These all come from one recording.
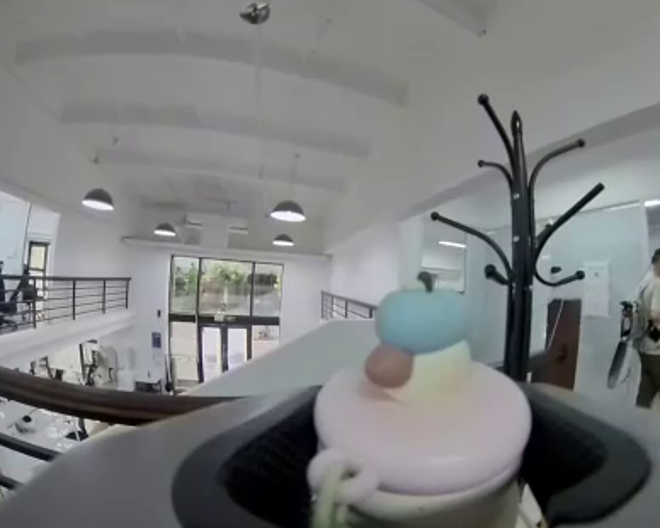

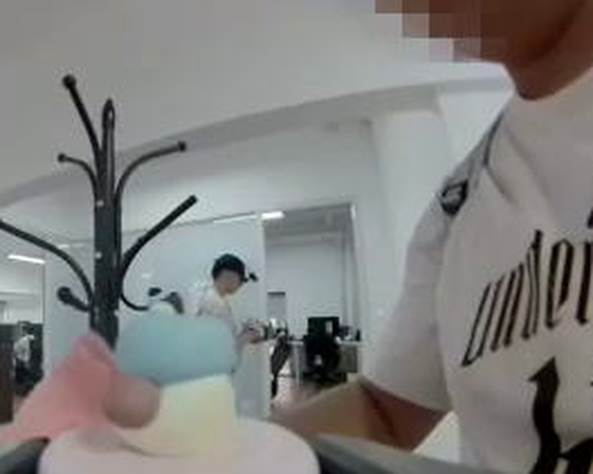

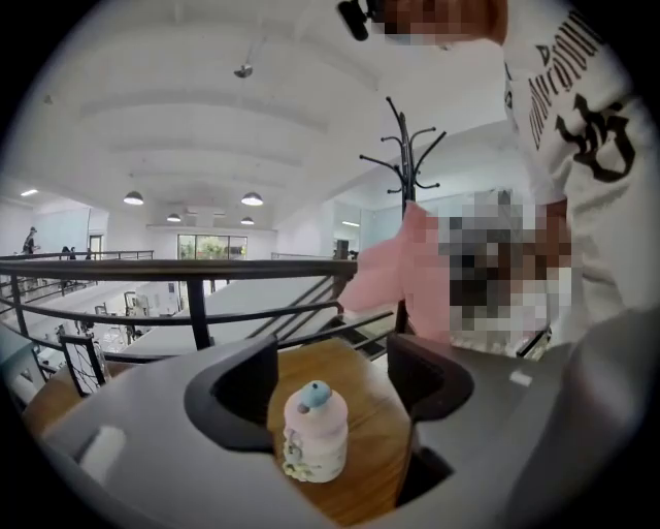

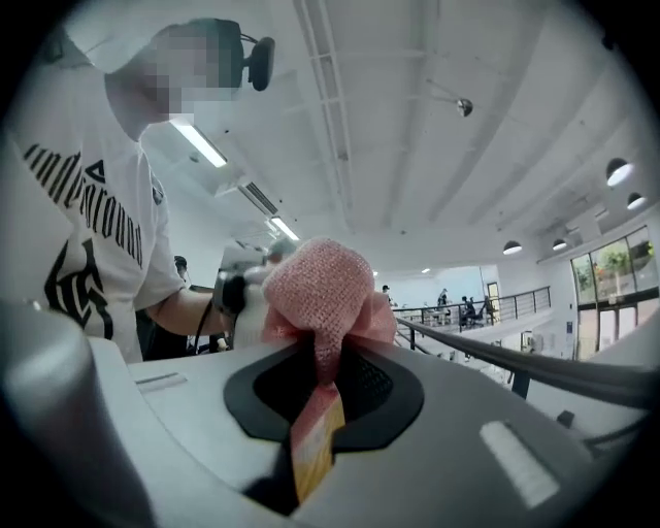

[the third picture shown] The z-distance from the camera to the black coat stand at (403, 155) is 0.5 m.
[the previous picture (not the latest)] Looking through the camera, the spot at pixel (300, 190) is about 3.7 m away.
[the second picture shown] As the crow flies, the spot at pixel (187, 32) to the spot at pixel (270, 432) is 1.9 m.
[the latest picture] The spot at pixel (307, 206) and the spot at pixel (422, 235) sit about 3.3 m from each other.
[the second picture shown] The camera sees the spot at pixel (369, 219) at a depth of 3.3 m.
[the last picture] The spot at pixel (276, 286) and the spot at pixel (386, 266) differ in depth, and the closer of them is the spot at pixel (276, 286).
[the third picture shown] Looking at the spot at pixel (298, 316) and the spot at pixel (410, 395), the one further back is the spot at pixel (298, 316).
